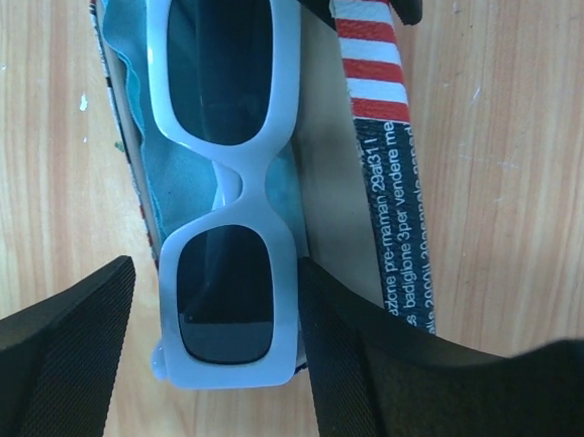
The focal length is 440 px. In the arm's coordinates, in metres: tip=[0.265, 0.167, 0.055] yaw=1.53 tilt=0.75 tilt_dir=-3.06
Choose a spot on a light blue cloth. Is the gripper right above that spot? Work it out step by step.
Light blue cloth: at (180, 174)
Where the gripper would land: (214, 269)
Error right in the picture ~ -0.010 m
Error up in the picture ~ 0.034 m
Picture right, in the arm's axes = (cos(yaw), sin(yaw)) = (cos(1.53), sin(1.53)) = (0.041, 0.999)
Picture up, in the arm's axes = (-sin(yaw), cos(yaw)) = (-0.999, 0.041)
Move = error right * picture right + error up * picture up = -0.010 * (0.041, 0.999) + 0.034 * (-0.999, 0.041) = (-0.034, -0.009) m
New position = tip + move = (0.265, 0.167) + (-0.034, -0.009) = (0.231, 0.158) m
Distance to move = sqrt((-0.034)**2 + (-0.009)**2) = 0.035 m
Lined up (within 0.02 m)? 0.035 >= 0.02, so no
